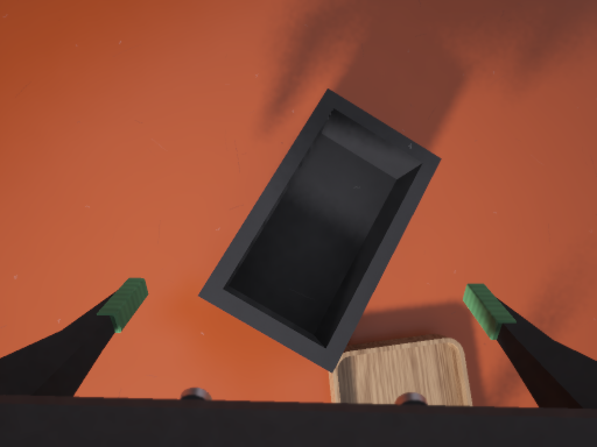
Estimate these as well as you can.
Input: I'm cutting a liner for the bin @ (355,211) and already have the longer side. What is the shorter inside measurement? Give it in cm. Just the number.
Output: 5
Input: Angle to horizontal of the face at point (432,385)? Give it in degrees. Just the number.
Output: 0
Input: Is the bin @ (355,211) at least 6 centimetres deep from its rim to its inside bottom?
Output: no
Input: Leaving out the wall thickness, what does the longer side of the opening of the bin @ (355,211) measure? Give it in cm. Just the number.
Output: 9
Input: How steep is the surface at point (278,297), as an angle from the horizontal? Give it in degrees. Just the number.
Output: 0
